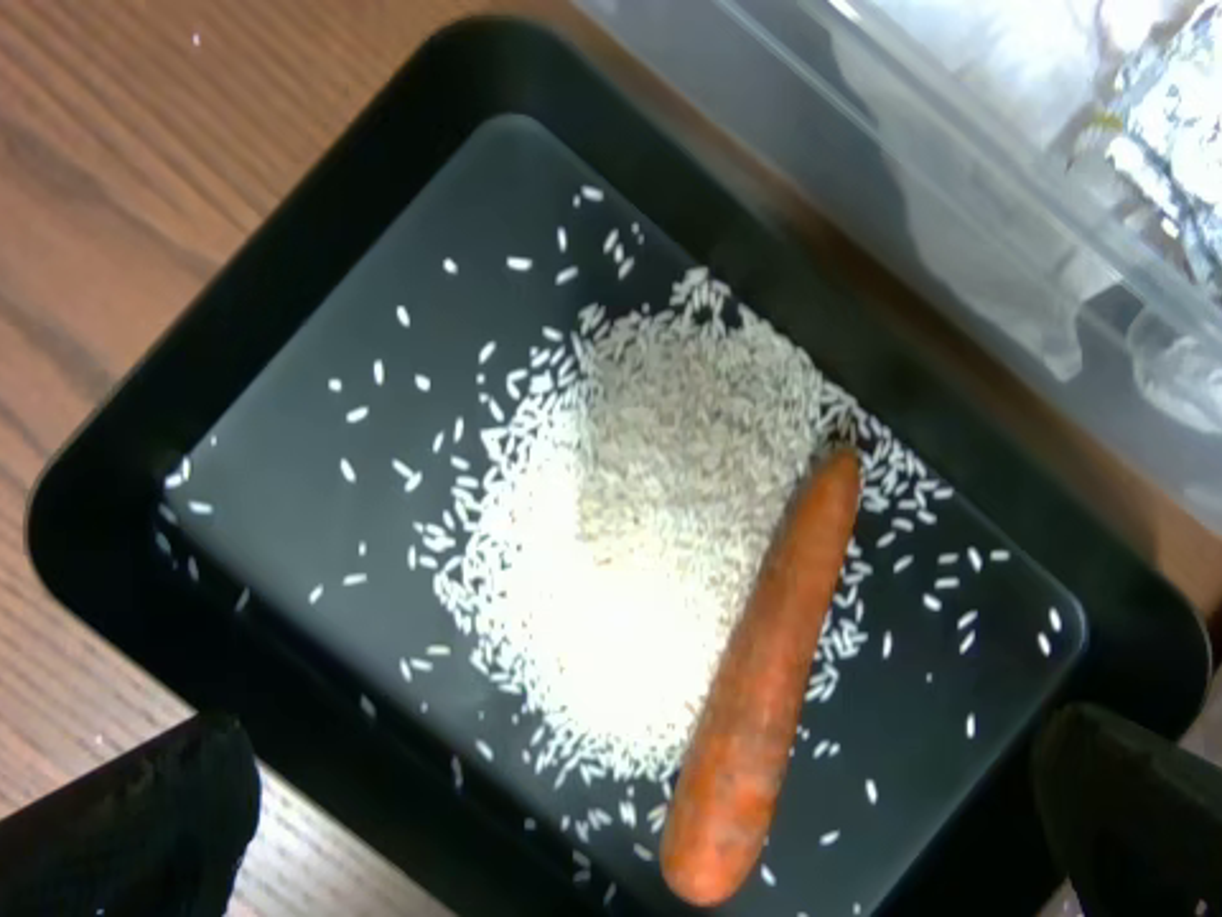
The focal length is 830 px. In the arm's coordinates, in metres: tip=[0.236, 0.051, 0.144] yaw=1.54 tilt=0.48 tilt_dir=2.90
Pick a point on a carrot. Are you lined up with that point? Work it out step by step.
Carrot: pixel (721, 811)
Spot straight below the gripper: (583, 578)
Error right in the image ≈ 0.037 m
Error up in the image ≈ -0.061 m
Image right, in the arm's axes = (cos(yaw), sin(yaw)) = (cos(1.54), sin(1.54)) = (0.031, 1.000)
Image up, in the arm's axes = (-sin(yaw), cos(yaw)) = (-1.000, 0.031)
Move = error right · image right + error up · image up = 0.037 · (0.031, 1.000) + (-0.061) · (-1.000, 0.031) = (0.062, 0.035) m
New position = tip + move = (0.236, 0.051) + (0.062, 0.035) = (0.298, 0.086) m
Distance to move = √(0.062² + 0.035²) = 0.071 m
Lined up (within 0.02 m)? 0.071 ≥ 0.02, so no
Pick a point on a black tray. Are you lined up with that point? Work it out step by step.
Black tray: pixel (495, 98)
Spot straight below the gripper: (583, 578)
Error right in the image ≈ -0.027 m
Error up in the image ≈ 0.138 m
Image right, in the arm's axes = (cos(yaw), sin(yaw)) = (cos(1.54), sin(1.54)) = (0.031, 1.000)
Image up, in the arm's axes = (-sin(yaw), cos(yaw)) = (-1.000, 0.031)
Move = error right · image right + error up · image up = -0.027 · (0.031, 1.000) + 0.138 · (-1.000, 0.031) = (-0.139, -0.023) m
New position = tip + move = (0.236, 0.051) + (-0.139, -0.023) = (0.097, 0.028) m
Distance to move = √((-0.139)² + (-0.023)²) = 0.141 m
Lined up (within 0.02 m)? 0.141 ≥ 0.02, so no
